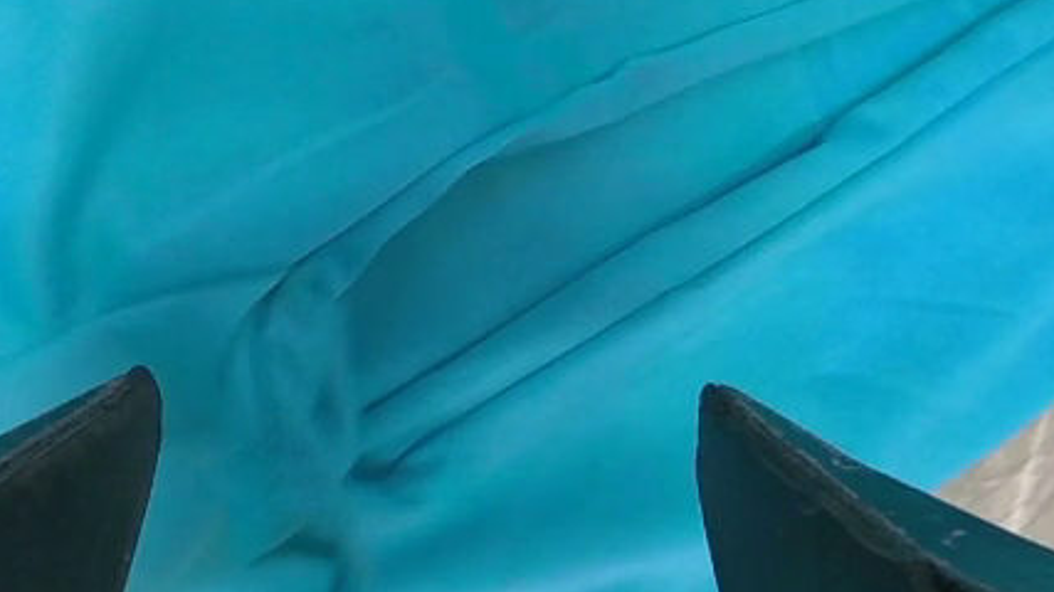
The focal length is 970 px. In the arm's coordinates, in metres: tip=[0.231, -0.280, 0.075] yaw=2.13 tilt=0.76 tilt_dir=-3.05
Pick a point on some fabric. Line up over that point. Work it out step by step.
Fabric: pixel (502, 70)
Going straight down, the gripper lands at: (323, 311)
Error right in the image ≈ 0.040 m
Error up in the image ≈ 0.051 m
Image right, in the arm's axes = (cos(yaw), sin(yaw)) = (cos(2.13), sin(2.13)) = (-0.531, 0.848)
Image up, in the arm's axes = (-sin(yaw), cos(yaw)) = (-0.848, -0.531)
Move = error right × image right + error up × image up = 0.040 × (-0.531, 0.848) + 0.051 × (-0.848, -0.531) = (-0.064, 0.007) m
New position = tip + move = (0.231, -0.280) + (-0.064, 0.007) = (0.167, -0.273) m
Length of the move = √((-0.064)² + 0.007²) = 0.064 m
Lined up before moving (within 0.02 m)? 0.064 ≥ 0.02, so no
